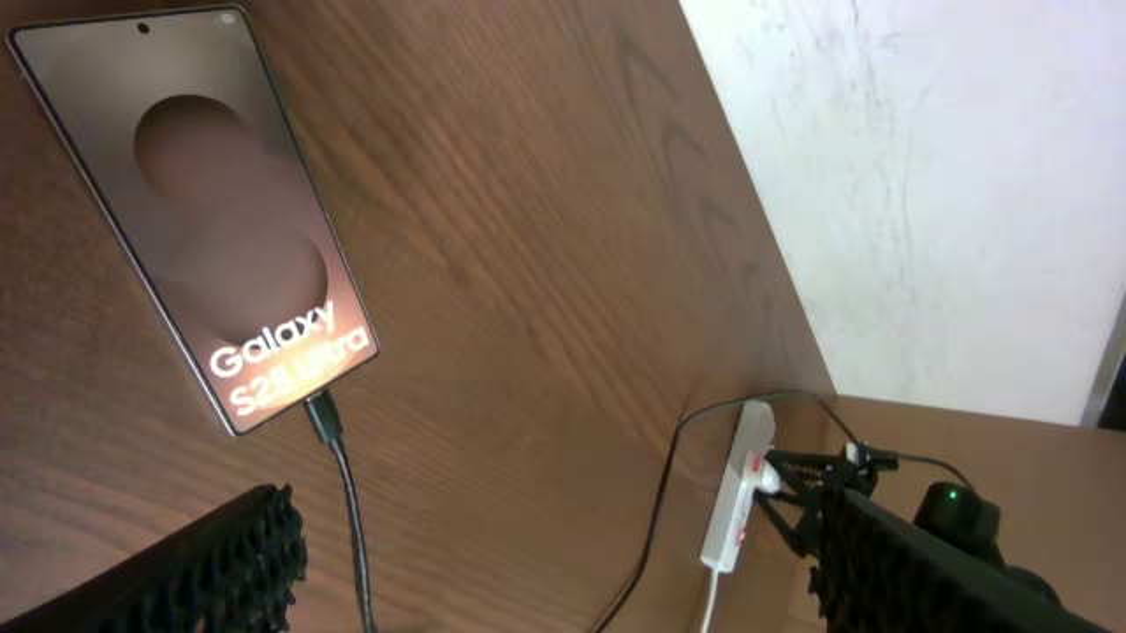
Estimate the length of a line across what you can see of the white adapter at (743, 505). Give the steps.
Real size: about 19.9 cm
Edge pixels: (726, 571), (770, 410)
Size in pixels = sqrt((770 - 726)^2 + (571 - 410)^2) = 167 px
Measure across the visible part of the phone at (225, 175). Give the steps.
Real size: about 7.7 cm
Edge pixels: (118, 237), (294, 137)
Size in pixels = sqrt((294 - 118)^2 + (237 - 137)^2) = 202 px
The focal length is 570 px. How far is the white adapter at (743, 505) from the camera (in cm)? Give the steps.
Depth = focal length * real size / size in pixels = 570 * 19.9 / 167 = 67.9 cm
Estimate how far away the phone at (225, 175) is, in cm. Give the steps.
Depth = focal length * real size / size in pixels = 570 * 7.7 / 202 = 21.7 cm
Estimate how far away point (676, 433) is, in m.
0.584
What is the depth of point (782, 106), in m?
0.575
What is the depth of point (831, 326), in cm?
91.4
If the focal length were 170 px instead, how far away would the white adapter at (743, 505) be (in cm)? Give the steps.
Depth = focal length * real size / size in pixels = 170 * 19.9 / 167 = 20.3 cm
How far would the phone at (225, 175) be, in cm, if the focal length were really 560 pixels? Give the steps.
Depth = focal length * real size / size in pixels = 560 * 7.7 / 202 = 21.3 cm
